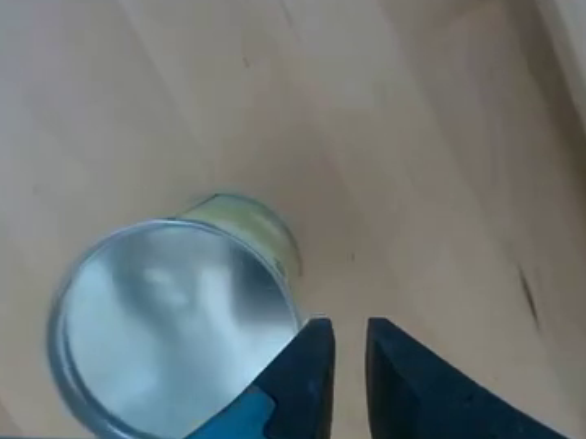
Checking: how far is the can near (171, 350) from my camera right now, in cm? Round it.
16 cm
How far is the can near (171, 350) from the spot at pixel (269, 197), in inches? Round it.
4 in
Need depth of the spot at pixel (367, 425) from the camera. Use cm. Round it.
24 cm
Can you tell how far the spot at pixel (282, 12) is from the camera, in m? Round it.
0.22 m
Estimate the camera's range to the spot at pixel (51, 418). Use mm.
242 mm
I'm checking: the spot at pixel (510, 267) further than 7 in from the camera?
Yep
